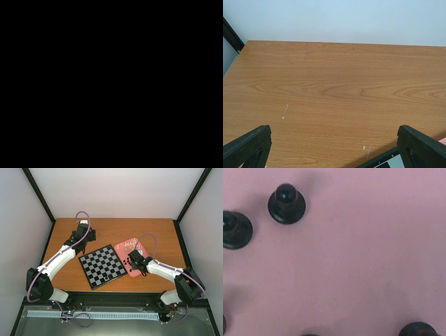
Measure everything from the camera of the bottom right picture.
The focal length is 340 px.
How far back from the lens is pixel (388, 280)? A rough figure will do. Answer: Roughly 15 centimeters.
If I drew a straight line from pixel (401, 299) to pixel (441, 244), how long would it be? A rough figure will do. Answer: Roughly 3 centimeters.
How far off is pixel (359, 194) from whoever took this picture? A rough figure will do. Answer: Roughly 15 centimeters.
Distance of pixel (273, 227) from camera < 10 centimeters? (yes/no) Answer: No.
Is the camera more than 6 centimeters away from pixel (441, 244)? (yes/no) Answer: Yes.
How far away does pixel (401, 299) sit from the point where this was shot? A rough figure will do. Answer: Roughly 15 centimeters.
